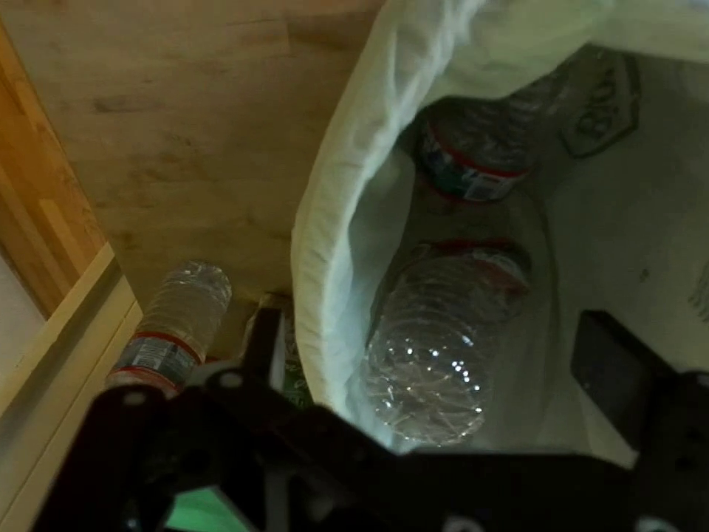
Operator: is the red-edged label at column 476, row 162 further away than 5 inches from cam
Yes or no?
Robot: Yes.
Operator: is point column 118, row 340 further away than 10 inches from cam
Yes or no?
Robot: Yes.
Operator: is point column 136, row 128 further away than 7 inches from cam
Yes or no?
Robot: Yes.
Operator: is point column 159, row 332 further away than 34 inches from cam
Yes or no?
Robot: No.
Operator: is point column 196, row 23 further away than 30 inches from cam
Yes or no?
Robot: No.
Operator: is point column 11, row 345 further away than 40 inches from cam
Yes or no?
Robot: Yes.
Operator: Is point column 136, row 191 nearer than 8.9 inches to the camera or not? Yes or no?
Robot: No.
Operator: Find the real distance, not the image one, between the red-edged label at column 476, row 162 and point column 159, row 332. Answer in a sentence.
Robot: Taking depth into account, the red-edged label at column 476, row 162 and point column 159, row 332 are 10.6 inches apart.
